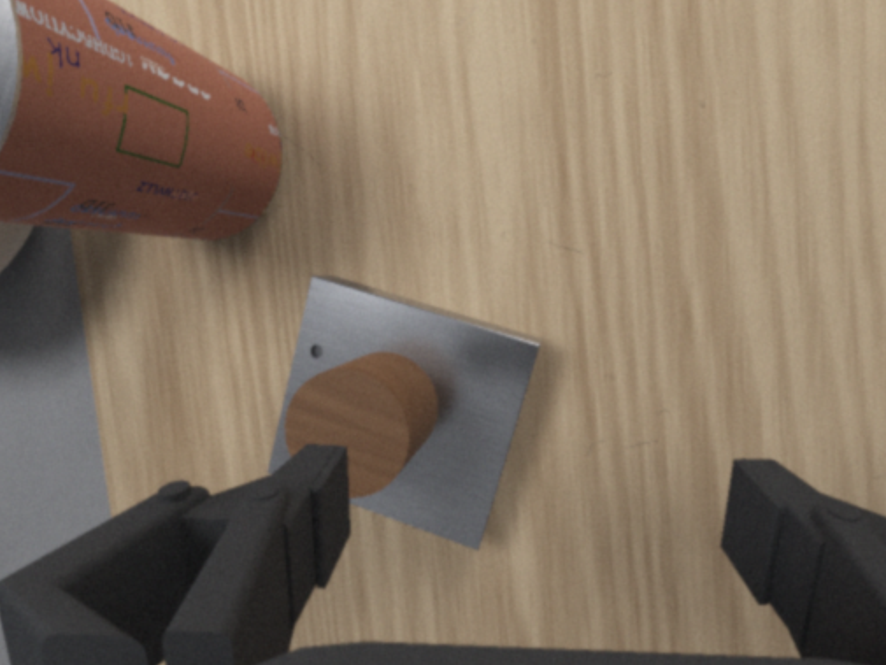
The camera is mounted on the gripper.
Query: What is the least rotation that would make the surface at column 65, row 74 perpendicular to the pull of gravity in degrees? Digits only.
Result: 90
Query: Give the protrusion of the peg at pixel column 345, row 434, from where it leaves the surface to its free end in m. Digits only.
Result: 0.036
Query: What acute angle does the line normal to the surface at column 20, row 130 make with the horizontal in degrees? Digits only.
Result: 0
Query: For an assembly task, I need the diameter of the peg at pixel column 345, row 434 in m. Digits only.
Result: 0.044
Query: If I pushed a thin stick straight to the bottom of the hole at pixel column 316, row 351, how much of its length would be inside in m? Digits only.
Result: 0.004
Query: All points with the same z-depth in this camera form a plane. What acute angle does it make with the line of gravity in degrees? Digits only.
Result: 74
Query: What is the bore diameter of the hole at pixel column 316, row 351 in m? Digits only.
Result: 0.006
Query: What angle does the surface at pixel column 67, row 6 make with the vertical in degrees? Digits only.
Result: 0
